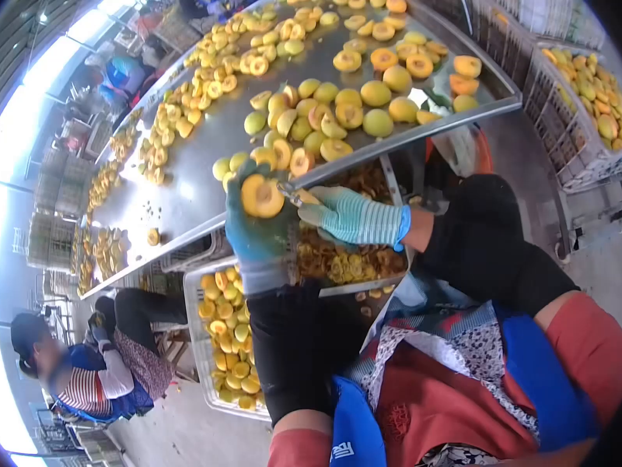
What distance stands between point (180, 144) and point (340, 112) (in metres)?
0.62

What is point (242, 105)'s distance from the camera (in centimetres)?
65.3

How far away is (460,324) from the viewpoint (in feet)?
0.76

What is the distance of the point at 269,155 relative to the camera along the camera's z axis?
0.47 metres

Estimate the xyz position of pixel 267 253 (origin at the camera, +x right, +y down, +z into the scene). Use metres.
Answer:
(-0.056, 0.026, 0.305)

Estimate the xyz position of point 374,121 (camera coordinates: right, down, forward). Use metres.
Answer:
(0.124, -0.213, 0.410)

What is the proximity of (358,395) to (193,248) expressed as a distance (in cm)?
92.0

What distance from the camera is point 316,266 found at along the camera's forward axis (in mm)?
669

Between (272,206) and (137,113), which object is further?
(137,113)

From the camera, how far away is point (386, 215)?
0.911 feet

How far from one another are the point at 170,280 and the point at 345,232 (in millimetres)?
1075

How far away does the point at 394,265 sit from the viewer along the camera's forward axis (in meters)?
0.59

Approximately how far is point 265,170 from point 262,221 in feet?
0.24

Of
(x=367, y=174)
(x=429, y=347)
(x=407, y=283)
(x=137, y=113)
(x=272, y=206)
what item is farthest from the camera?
(x=137, y=113)

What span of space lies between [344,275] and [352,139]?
35.0 centimetres

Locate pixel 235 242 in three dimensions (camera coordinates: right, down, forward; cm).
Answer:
(-9.6, 1.2, 29.7)

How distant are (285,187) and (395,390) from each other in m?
0.28

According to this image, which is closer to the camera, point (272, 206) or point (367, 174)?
point (272, 206)

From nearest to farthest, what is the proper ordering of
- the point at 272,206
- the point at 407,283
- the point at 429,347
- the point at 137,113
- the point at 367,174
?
the point at 429,347
the point at 272,206
the point at 407,283
the point at 367,174
the point at 137,113

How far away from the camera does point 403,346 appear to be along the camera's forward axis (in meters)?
0.27

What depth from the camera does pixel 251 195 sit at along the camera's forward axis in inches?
12.51

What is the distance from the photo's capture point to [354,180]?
736 millimetres

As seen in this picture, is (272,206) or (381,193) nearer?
(272,206)
